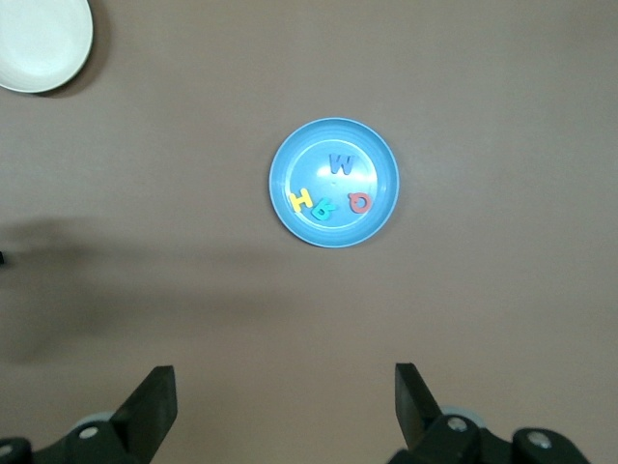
Q1. If this photo were mirrored left to right, would the part of the cream plate located at (45,34) end up on the left half?
A1. no

Q2. To slide the cream plate located at (45,34) toward the centre of the photo, which side of it should I push, right or left?
A2. left

